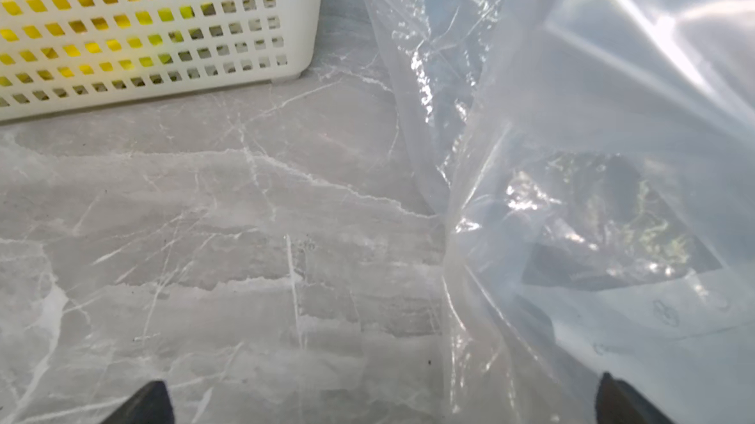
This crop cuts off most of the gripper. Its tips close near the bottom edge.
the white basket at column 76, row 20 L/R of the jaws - left
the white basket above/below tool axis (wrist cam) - up: 50 mm
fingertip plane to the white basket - 157 mm
